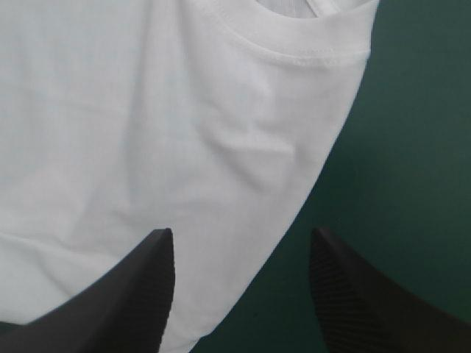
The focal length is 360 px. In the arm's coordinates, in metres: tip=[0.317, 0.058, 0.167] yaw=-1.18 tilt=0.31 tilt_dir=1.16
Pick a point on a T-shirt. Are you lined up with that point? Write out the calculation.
T-shirt: at (148, 125)
Going straight down, the gripper lands at: (269, 195)
Offset right in the image: about -0.072 m
Offset up in the image: about 0.037 m
Image right, in the arm's axes = (cos(yaw), sin(yaw)) = (cos(-1.18), sin(-1.18)) = (0.381, -0.925)
Image up, in the arm's axes = (-sin(yaw), cos(yaw)) = (0.925, 0.381)
Move = offset right * image right + offset up * image up = -0.072 * (0.381, -0.925) + 0.037 * (0.925, 0.381) = (0.007, 0.081) m
Goal = tip + move = (0.317, 0.058) + (0.007, 0.081) = (0.324, 0.139) m
Distance to move = sqrt(0.007^2 + 0.081^2) = 0.081 m
Lined up (within 0.02 m)? 0.081 >= 0.02, so no
